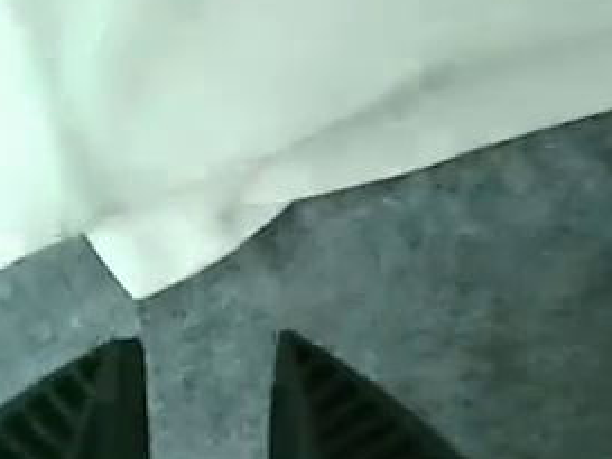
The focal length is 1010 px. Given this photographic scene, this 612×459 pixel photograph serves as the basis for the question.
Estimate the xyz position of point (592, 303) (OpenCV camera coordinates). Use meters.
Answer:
(0.049, 0.013, 0.183)

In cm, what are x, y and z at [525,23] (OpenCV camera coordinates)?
(3.2, -3.0, 15.1)

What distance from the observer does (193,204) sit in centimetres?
15.9

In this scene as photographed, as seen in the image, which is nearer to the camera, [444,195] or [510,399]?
[444,195]

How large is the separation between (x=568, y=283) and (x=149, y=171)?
7.6 cm

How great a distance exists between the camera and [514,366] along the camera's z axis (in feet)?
0.617

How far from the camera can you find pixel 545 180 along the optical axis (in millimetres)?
167

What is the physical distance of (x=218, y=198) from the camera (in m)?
0.159

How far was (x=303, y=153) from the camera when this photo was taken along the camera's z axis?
157 millimetres

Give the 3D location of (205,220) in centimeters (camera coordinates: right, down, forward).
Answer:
(-1.6, -0.1, 16.1)

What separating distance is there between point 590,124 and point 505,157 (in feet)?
0.045

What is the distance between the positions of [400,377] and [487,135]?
4.9 centimetres

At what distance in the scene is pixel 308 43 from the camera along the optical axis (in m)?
0.147

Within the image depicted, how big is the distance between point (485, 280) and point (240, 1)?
67 mm

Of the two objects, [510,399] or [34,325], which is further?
[510,399]

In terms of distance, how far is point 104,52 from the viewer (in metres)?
0.142

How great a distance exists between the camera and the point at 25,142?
14.8cm

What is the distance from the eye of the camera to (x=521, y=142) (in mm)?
162

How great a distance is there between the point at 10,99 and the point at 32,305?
0.123 ft
